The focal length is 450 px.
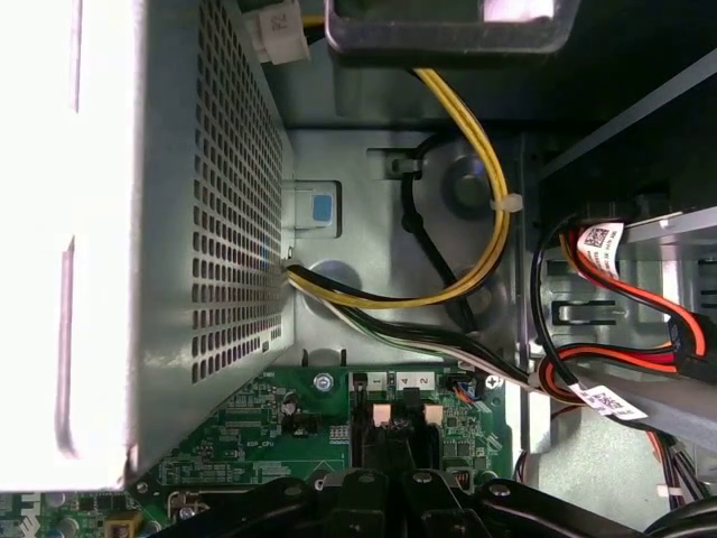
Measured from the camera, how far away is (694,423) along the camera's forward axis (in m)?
0.101

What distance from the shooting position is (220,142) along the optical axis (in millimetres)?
85

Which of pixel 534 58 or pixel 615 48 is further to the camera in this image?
pixel 615 48

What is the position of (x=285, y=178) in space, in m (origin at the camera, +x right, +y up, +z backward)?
(-0.028, 0.038, -0.174)

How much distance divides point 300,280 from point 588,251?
103 millimetres

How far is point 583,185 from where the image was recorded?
0.160 meters

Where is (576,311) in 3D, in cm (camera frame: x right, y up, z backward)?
(9.8, -1.6, -19.7)

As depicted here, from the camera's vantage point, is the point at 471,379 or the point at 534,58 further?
the point at 471,379

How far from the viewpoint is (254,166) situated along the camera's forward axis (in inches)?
4.66

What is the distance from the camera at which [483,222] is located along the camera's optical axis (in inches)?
8.07

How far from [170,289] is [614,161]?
0.141 m

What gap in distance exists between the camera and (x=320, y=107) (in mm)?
182

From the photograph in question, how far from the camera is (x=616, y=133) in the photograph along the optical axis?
0.461 ft

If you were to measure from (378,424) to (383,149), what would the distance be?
0.398 feet

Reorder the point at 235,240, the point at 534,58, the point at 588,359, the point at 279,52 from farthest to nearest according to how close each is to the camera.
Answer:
the point at 588,359 > the point at 279,52 > the point at 235,240 > the point at 534,58

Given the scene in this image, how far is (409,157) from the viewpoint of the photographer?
20.6 cm

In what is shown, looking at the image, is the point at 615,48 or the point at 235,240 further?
the point at 615,48

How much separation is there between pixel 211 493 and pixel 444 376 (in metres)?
0.110

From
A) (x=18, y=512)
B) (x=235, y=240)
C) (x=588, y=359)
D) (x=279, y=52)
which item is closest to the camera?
(x=235, y=240)

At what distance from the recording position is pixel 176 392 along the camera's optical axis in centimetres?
6.2

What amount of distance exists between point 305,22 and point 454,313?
0.436 feet

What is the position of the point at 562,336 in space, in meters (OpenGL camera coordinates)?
(0.092, -0.028, -0.197)

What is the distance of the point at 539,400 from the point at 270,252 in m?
0.137
